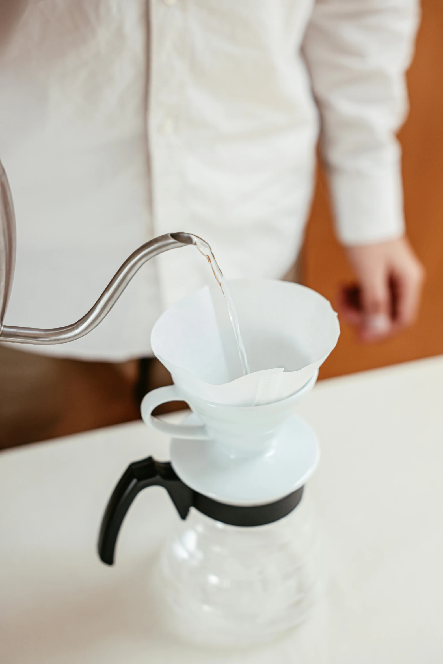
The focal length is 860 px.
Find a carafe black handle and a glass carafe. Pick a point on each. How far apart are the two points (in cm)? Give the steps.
Carafe black handle: at (130, 491), depth ≈ 53.4 cm
Glass carafe: at (240, 578), depth ≈ 56.0 cm
Offset in the image plane ≈ 9.2 cm
Depth offset = 56.0 − 53.4 = 2.6 cm
Distance = √(offset in the image plane² + depth offset²) = √(9.2² + 2.6²) = 9.6 cm
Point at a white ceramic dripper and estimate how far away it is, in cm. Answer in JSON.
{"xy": [214, 354], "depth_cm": 55.3}
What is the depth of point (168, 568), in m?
0.587
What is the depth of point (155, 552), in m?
0.610
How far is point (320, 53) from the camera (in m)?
0.819
